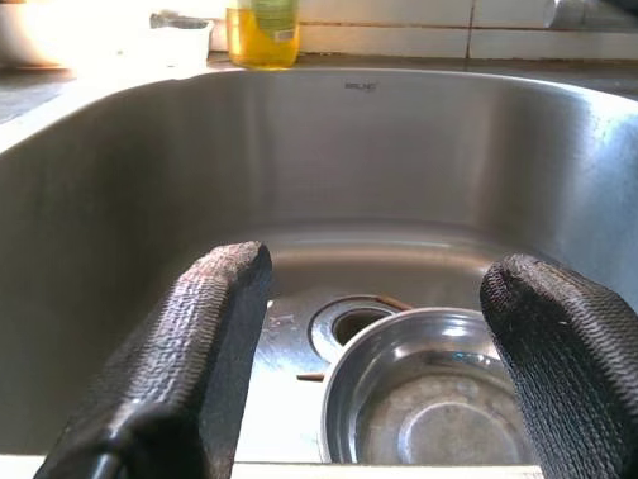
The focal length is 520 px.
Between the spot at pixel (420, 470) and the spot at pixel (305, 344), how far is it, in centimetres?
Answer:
approx 36.5 centimetres
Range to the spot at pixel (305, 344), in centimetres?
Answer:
Approximately 46.4 centimetres.
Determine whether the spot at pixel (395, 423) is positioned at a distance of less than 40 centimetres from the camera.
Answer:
Yes.
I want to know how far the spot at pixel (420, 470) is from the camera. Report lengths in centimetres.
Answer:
10.3 centimetres.
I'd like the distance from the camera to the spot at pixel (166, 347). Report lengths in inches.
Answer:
Around 2.5 inches.
